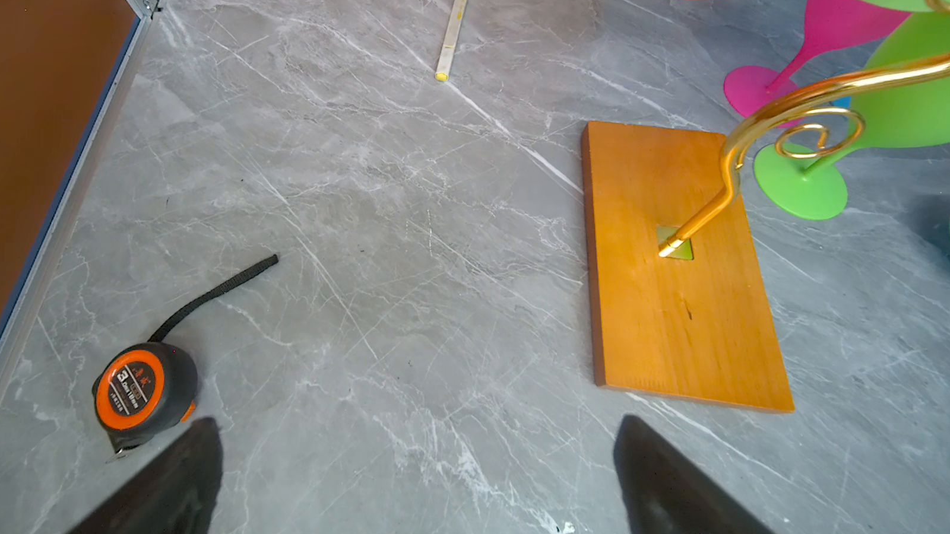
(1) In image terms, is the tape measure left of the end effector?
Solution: Yes.
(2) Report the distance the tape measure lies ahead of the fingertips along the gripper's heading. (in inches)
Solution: 5 inches.
